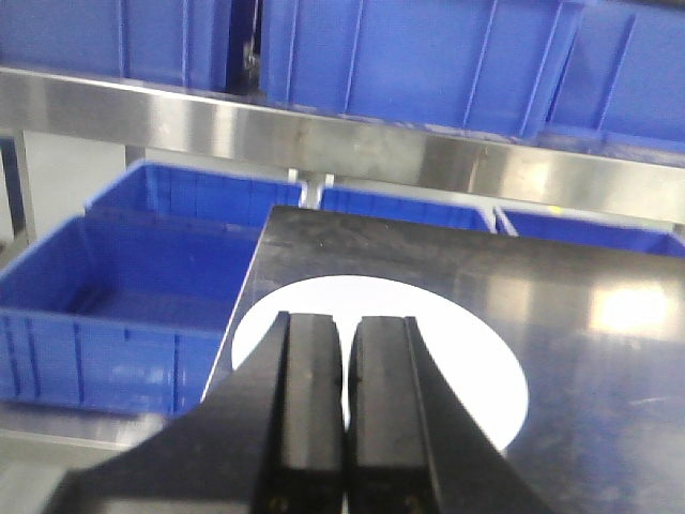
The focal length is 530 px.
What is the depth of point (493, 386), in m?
0.347
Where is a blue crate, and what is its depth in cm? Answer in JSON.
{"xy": [476, 64], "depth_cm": 57.4}
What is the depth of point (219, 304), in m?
1.136
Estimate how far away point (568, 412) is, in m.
0.345
